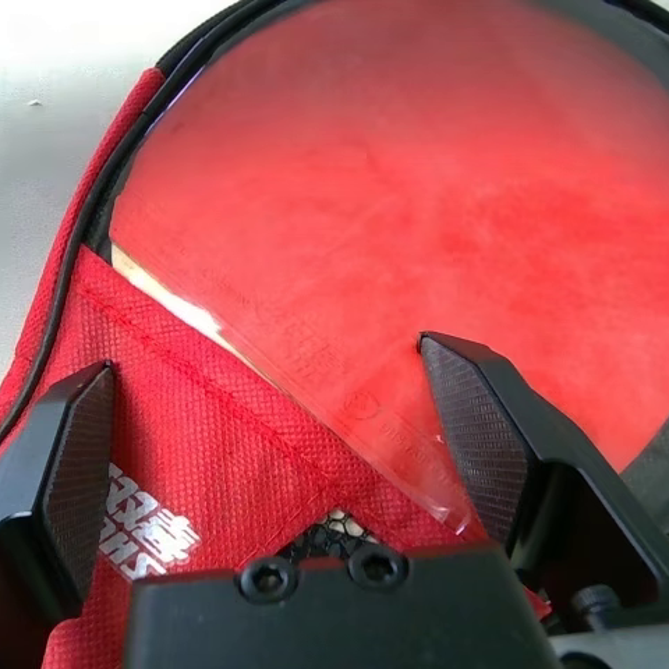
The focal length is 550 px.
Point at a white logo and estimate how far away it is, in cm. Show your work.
Pixel: (145, 540)
Edges: (112, 561), (156, 500)
Apparent size = sqrt((156 - 112)^2 + (561 - 500)^2) = 75 px
Physical size ≈ 1.7 cm
Depth = focal length * physical size / apparent size = 550 * 1.7 / 75 = 12.5 cm
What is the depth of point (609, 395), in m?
0.142
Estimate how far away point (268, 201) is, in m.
0.157
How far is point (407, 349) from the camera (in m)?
0.144
